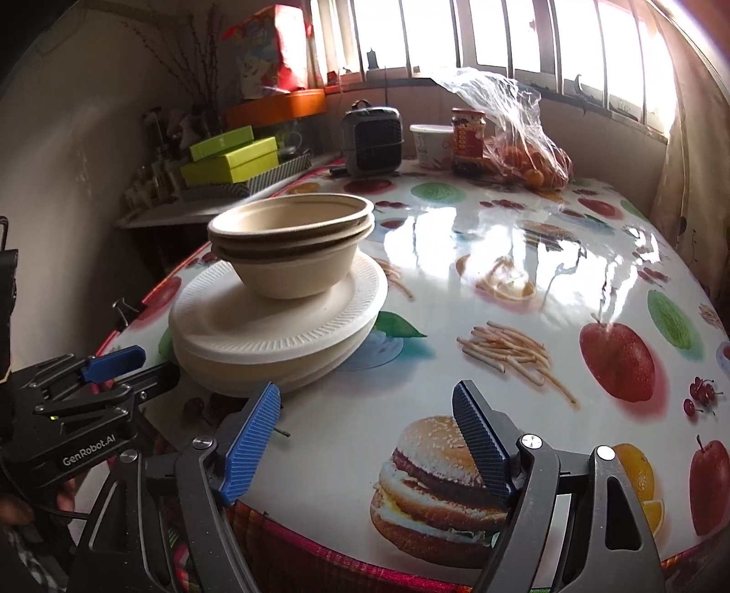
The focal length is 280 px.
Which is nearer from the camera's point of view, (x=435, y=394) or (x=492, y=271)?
(x=435, y=394)

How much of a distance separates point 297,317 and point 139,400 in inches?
4.82

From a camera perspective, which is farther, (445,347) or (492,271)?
(492,271)

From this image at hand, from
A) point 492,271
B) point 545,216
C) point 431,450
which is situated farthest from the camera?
point 545,216

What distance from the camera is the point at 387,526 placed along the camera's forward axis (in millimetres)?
105

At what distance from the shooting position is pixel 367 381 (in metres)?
0.171

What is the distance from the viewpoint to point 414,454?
13.2 cm

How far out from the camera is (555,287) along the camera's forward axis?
21.7 centimetres

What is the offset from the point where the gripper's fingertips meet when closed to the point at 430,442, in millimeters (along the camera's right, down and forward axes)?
(34, 35, 7)

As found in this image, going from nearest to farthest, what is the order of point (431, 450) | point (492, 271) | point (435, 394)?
point (431, 450)
point (435, 394)
point (492, 271)

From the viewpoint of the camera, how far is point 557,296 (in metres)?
0.207

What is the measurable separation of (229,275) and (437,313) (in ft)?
0.620

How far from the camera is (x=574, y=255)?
9.98 inches

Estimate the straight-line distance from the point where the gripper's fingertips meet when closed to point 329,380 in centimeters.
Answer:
5.1

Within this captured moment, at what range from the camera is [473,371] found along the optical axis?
0.166m

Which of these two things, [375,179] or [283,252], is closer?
[283,252]

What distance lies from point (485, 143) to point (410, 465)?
24.58 inches

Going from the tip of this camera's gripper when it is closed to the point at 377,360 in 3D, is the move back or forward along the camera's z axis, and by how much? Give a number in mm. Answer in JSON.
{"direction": "forward", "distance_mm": 53}

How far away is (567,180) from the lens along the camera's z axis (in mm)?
407

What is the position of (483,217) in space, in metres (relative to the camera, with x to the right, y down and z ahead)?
(0.155, -0.119, 0.328)

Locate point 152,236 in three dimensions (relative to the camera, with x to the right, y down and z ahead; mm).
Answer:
(-797, -272, 807)

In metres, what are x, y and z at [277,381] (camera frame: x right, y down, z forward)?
(-0.050, 0.041, 0.153)

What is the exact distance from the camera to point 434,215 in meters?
0.339

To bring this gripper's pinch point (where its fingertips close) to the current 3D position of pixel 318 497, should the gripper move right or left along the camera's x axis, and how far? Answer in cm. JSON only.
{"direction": "left", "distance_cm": 2.5}

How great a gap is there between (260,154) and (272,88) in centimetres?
23.5

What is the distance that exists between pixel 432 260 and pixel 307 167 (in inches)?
21.57

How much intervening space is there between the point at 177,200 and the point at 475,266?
0.869 m
